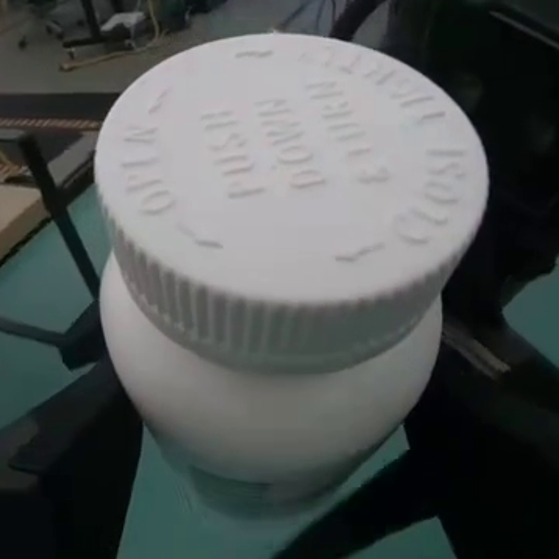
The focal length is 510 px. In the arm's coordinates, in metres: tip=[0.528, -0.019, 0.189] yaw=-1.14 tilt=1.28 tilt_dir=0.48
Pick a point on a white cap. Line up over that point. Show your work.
White cap: at (291, 163)
Where the gripper would land: (274, 374)
Error right in the picture ≈ 0.008 m
Error up in the picture ≈ -0.019 m, ignoring height (the point only appears above the landing spot because of the viewpoint)
Picture right, in the arm's axes = (cos(yaw), sin(yaw)) = (cos(-1.14), sin(-1.14)) = (0.418, -0.909)
Picture up, in the arm's axes = (-sin(yaw), cos(yaw)) = (0.909, 0.418)
Move = error right × picture right + error up × picture up = 0.008 × (0.418, -0.909) + (-0.019) × (0.909, 0.418) = (-0.014, -0.015) m
Target = tip + move = (0.528, -0.019) + (-0.014, -0.015) = (0.514, -0.034) m
Distance to move = √((-0.014)² + (-0.015)²) = 0.021 m
Lined up before moving (within 0.02 m)? 0.021 ≥ 0.02, so no
